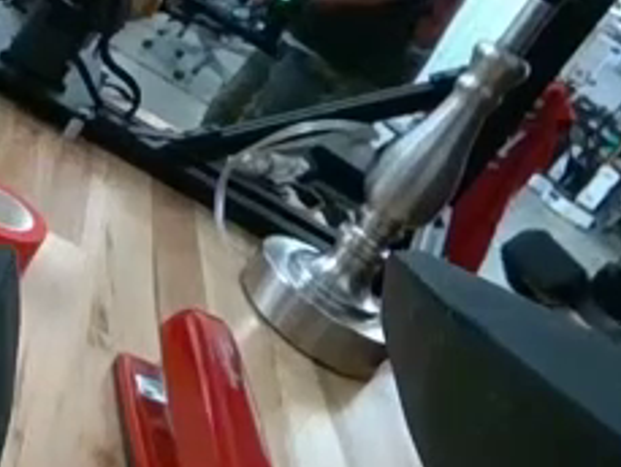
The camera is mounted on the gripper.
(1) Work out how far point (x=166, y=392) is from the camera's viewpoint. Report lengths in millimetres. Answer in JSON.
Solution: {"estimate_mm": 471}
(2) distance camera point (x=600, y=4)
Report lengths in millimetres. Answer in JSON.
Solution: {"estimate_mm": 664}
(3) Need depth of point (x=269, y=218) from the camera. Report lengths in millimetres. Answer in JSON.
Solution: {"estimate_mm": 830}
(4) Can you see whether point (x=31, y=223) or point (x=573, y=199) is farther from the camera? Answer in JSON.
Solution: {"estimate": "point (x=573, y=199)"}
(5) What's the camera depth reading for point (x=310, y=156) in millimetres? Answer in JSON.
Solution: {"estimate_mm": 916}
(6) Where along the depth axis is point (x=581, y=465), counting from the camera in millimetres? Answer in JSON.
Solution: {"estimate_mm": 76}
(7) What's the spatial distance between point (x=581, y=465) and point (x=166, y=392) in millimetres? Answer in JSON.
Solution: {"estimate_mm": 412}
